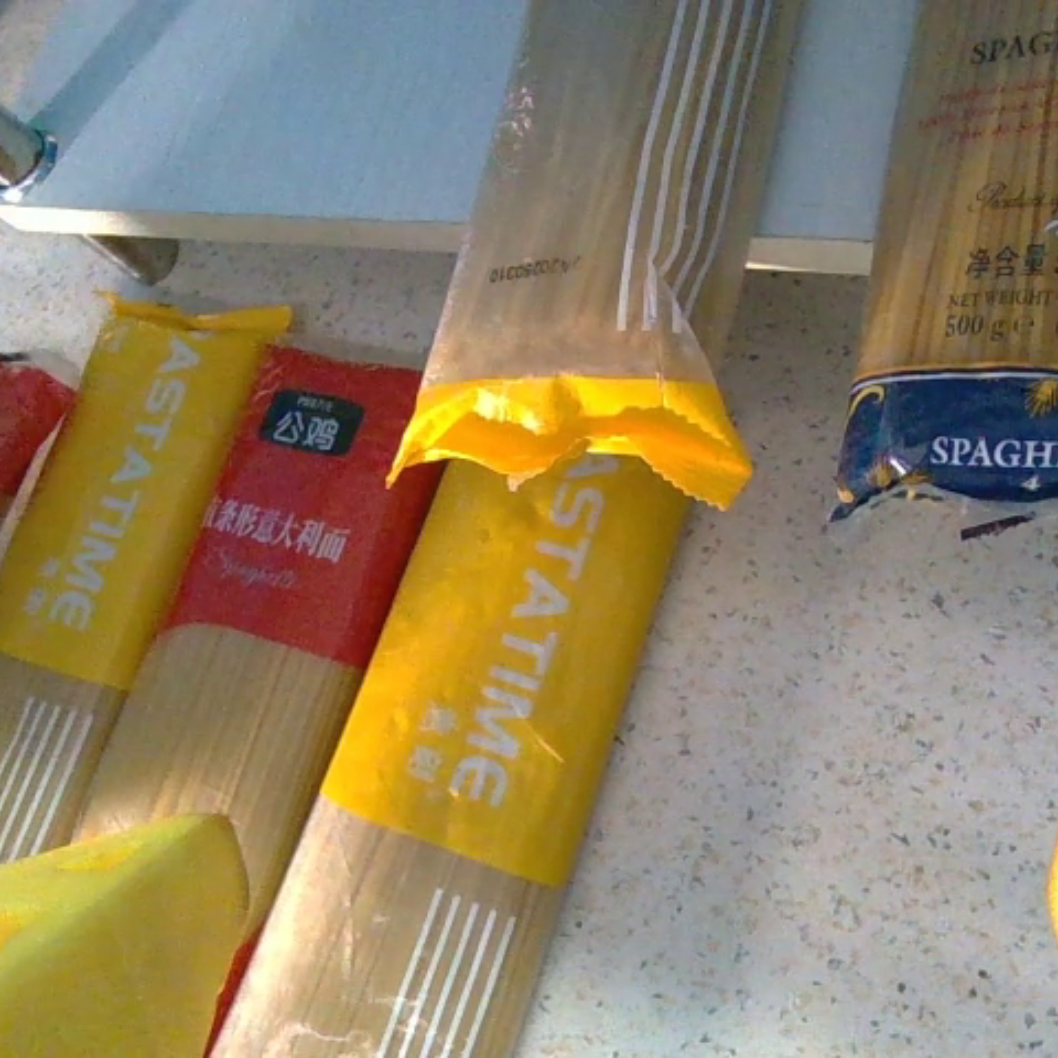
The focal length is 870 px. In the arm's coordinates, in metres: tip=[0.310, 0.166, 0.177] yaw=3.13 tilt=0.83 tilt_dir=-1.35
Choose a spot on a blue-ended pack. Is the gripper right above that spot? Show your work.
Blue-ended pack: at (1056, 292)
Going straight down, the gripper lands at: (786, 848)
Offset right in the image ≈ 0.071 m
Offset up in the image ≈ 0.108 m
Image right, in the arm's axes = (cos(yaw), sin(yaw)) = (cos(3.13), sin(3.13)) = (-1.000, 0.012)
Image up, in the arm's axes = (-sin(yaw), cos(yaw)) = (-0.012, -1.000)
Move = offset right × image right + offset up × image up = 0.071 × (-1.000, 0.012) + 0.108 × (-0.012, -1.000) = (-0.072, -0.107) m
Target = tip + move = (0.310, 0.166) + (-0.072, -0.107) = (0.238, 0.059) m
Distance to move = √((-0.072)² + (-0.107)²) = 0.129 m
Lined up (within 0.02 m)? 0.129 ≥ 0.02, so no
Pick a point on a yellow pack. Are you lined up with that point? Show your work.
Yellow pack: at (102, 545)
Going straight down, the gripper lands at: (786, 848)
Offset right in the image ≈ -0.237 m
Offset up in the image ≈ 0.104 m
Image right, in the arm's axes = (cos(yaw), sin(yaw)) = (cos(3.13), sin(3.13)) = (-1.000, 0.012)
Image up, in the arm's axes = (-sin(yaw), cos(yaw)) = (-0.012, -1.000)
Move = offset right × image right + offset up × image up = -0.237 × (-1.000, 0.012) + 0.104 × (-0.012, -1.000) = (0.236, -0.107) m
Target = tip + move = (0.310, 0.166) + (0.236, -0.107) = (0.546, 0.059) m
Distance to move = √(0.236² + (-0.107)²) = 0.259 m
Lined up (within 0.02 m)? 0.259 ≥ 0.02, so no
